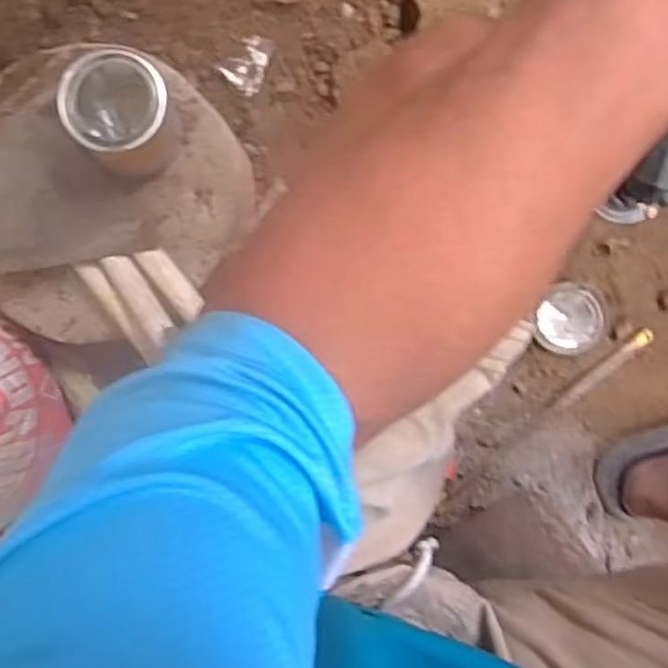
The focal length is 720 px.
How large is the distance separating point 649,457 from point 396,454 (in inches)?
21.00

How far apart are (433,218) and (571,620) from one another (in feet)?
1.163

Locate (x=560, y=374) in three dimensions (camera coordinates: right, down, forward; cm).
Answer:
(24.0, 4.2, 82.2)

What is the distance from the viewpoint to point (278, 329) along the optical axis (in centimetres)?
24.9

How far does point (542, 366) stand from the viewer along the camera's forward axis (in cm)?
82.8

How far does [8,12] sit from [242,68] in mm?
238

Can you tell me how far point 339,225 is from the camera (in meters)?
0.241

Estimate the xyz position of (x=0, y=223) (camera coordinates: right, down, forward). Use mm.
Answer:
(-299, -99, 603)

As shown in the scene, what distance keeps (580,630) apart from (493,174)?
35.3 centimetres

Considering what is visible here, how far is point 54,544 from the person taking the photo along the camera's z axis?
0.180 meters

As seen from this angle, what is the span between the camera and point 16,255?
0.609 m

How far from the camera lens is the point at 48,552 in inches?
7.06

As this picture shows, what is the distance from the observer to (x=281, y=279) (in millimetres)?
249

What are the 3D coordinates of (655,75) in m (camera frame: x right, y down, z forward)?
(0.100, -0.082, 0.239)

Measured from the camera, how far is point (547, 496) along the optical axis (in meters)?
0.810

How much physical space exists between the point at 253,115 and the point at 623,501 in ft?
1.846

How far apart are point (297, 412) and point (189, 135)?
473 millimetres

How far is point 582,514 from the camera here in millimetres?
807
